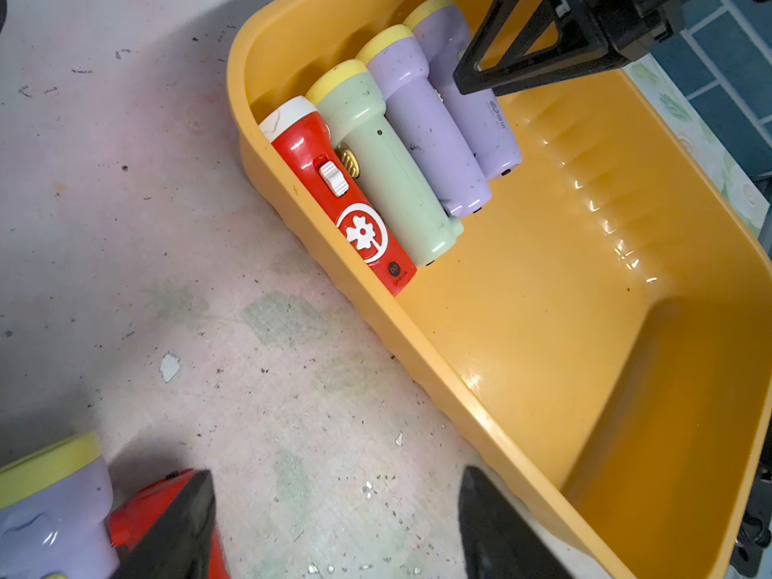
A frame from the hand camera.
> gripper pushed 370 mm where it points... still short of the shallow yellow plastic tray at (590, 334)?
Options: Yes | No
No
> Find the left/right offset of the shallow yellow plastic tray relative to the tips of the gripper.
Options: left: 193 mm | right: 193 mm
right: 193 mm
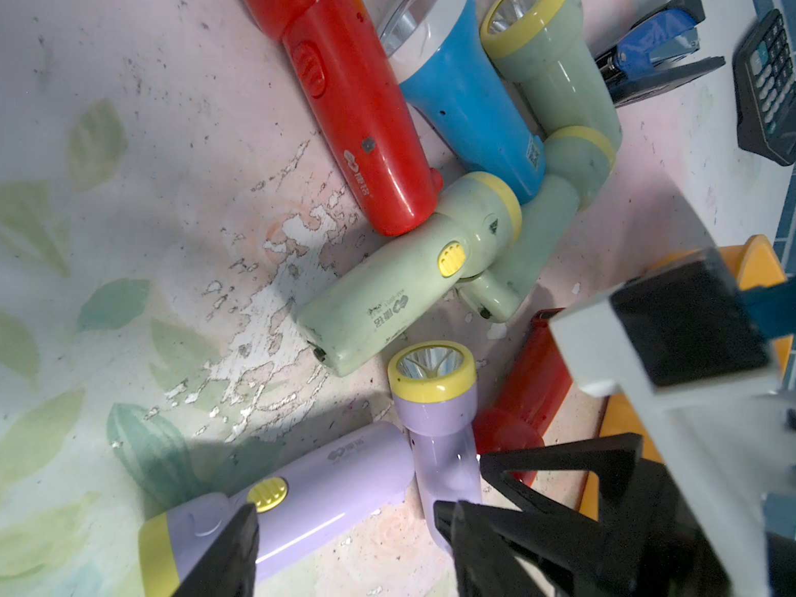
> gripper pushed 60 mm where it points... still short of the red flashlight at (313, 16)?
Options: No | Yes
Yes
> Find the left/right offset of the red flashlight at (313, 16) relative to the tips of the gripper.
Left: 15 mm.
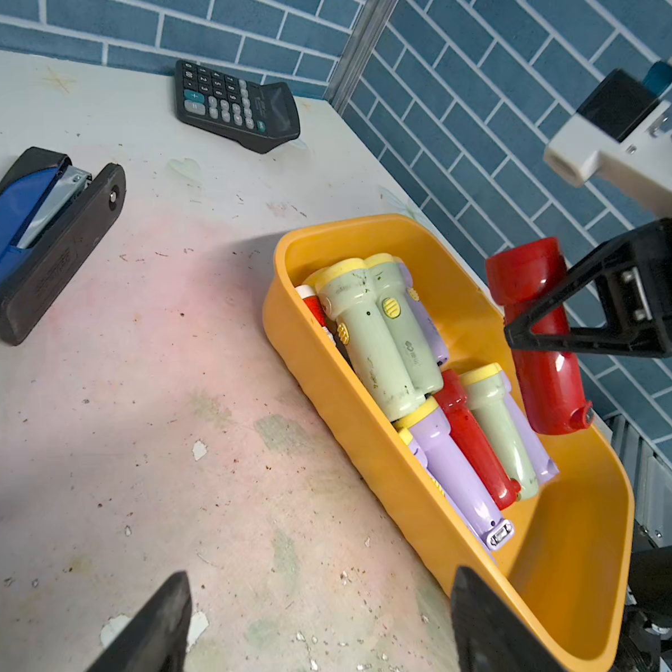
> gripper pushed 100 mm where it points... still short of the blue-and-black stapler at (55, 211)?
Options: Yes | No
Yes
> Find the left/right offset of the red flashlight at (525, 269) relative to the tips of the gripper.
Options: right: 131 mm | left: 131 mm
right: 131 mm
